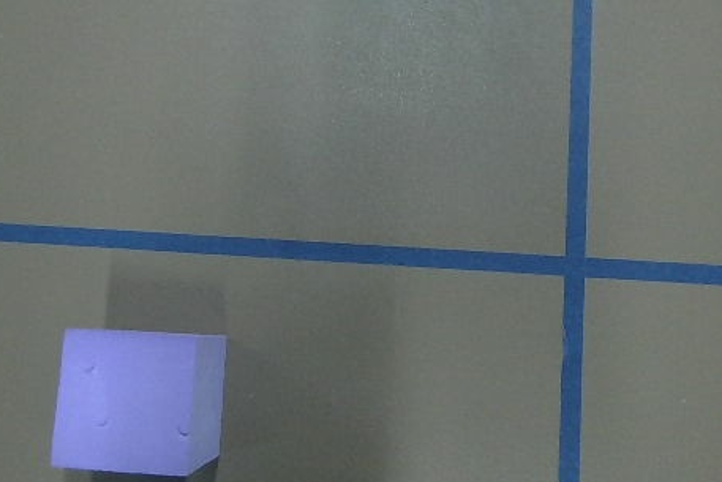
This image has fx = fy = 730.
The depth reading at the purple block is 0.32 meters.
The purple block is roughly 0.08 meters across.
